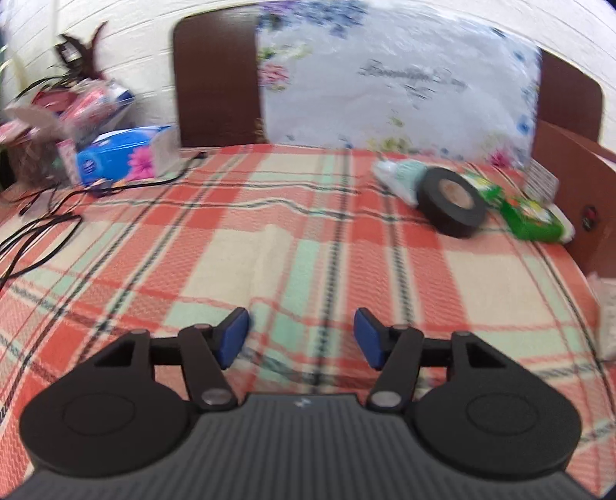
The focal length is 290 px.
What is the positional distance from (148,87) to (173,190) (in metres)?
0.31

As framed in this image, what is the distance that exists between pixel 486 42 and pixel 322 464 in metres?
0.52

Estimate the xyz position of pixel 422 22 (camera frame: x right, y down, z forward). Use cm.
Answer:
(18.3, -33.8, 29.7)

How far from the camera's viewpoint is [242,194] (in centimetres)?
28.7

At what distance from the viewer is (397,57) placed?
1.111 ft

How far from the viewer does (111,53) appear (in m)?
0.39

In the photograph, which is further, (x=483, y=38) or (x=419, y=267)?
(x=483, y=38)

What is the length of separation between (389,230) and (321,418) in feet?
0.65

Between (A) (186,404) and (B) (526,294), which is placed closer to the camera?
(A) (186,404)

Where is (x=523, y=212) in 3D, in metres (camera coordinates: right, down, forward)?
(0.222, -0.037, 0.220)

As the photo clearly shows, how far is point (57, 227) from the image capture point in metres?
0.25

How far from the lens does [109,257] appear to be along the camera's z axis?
8.17 inches

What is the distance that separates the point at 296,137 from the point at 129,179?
26.4 cm

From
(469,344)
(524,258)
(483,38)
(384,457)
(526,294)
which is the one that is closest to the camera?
(384,457)

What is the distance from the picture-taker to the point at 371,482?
0.04 meters

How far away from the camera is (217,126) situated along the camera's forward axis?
447 millimetres

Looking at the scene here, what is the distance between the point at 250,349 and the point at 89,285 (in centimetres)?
14.4

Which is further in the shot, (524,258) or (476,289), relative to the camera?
(524,258)

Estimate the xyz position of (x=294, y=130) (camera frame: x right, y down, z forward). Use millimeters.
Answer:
(-8, -190, 435)

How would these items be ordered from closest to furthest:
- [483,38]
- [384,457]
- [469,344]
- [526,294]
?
[384,457], [469,344], [526,294], [483,38]

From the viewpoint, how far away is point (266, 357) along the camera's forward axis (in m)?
0.14

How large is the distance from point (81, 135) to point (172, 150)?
0.18 metres

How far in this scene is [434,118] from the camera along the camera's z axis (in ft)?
1.25
